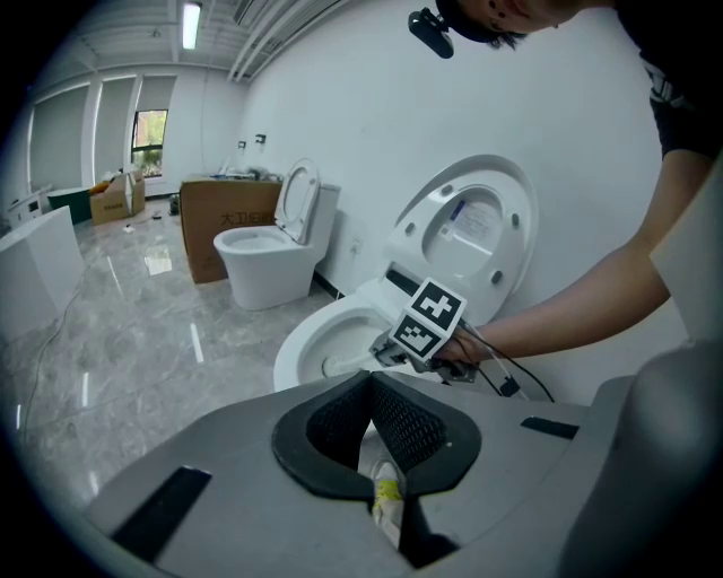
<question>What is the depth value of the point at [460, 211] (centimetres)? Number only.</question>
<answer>51.5</answer>
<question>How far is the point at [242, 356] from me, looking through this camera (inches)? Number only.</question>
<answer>26.0</answer>
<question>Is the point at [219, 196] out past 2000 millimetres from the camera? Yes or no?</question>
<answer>No</answer>
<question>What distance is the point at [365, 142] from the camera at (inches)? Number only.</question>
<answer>29.9</answer>
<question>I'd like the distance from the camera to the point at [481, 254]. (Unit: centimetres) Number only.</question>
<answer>47.3</answer>
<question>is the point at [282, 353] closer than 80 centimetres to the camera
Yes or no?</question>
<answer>Yes</answer>
